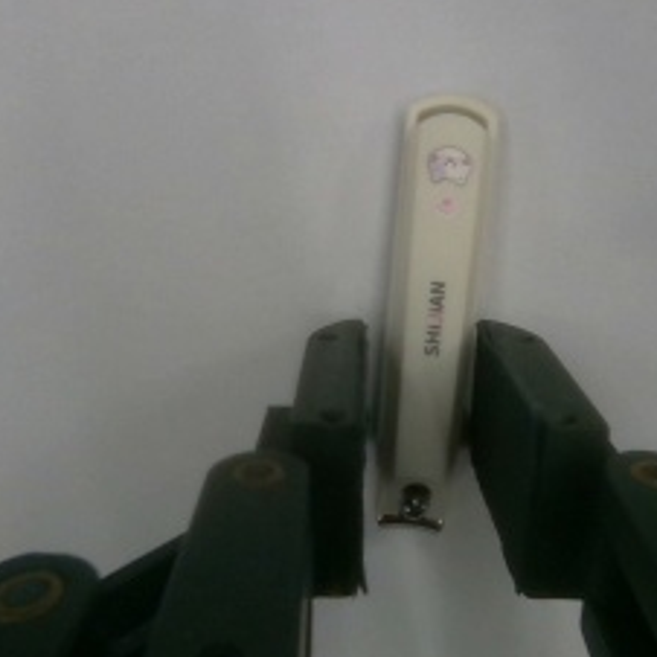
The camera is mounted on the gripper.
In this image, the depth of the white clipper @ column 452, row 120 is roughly 10.3 centimeters.
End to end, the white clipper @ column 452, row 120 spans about 6.9 centimeters.
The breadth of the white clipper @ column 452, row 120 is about 1.2 centimeters.
